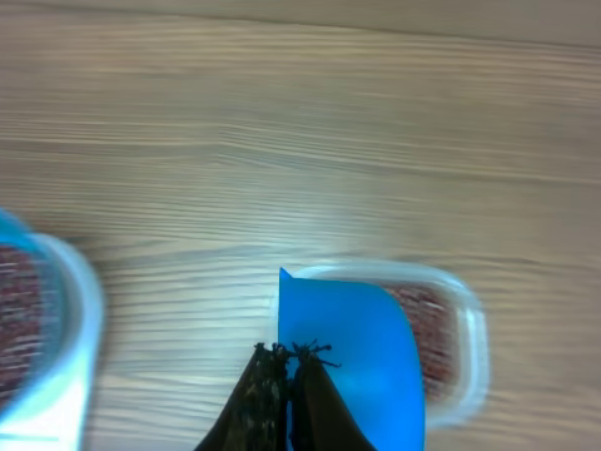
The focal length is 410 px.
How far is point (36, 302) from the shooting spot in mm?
312

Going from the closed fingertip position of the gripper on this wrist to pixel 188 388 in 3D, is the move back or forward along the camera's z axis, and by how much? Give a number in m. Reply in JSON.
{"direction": "forward", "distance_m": 0.258}

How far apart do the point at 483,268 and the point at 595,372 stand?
0.447 feet

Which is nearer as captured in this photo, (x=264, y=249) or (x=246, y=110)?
(x=264, y=249)

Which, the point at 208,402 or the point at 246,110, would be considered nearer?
the point at 208,402

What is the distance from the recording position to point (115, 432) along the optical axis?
34.1cm

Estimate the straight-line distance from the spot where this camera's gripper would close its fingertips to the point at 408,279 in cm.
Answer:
24.6

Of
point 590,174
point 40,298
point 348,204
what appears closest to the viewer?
point 40,298

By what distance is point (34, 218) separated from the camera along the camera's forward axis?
0.381 meters

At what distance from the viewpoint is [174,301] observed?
1.217 feet

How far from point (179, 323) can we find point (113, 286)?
0.071m

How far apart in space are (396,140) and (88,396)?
1.229 feet

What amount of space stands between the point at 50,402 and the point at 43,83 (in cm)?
31.4

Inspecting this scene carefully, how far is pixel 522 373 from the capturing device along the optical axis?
375 millimetres

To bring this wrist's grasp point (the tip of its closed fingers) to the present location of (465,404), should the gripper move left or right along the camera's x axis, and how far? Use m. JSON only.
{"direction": "right", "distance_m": 0.121}

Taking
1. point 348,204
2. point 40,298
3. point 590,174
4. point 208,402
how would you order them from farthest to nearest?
1. point 590,174
2. point 348,204
3. point 208,402
4. point 40,298

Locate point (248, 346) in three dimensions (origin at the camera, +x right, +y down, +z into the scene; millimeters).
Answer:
(-47, 109, 366)

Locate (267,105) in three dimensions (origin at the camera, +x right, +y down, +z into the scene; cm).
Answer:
(-3.5, -12.6, 42.6)

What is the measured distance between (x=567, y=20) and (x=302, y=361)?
1.775 ft

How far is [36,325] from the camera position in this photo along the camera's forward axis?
12.13 inches

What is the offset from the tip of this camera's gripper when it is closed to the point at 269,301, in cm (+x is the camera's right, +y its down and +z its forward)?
(-2.7, 3.6, 28.4)

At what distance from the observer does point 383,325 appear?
5.77 inches

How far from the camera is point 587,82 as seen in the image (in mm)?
461

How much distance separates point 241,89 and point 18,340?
30.4cm

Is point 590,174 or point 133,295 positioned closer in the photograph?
point 133,295

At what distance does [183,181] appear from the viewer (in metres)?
0.400

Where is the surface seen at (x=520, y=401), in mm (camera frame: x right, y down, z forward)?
(199, 160, 369)
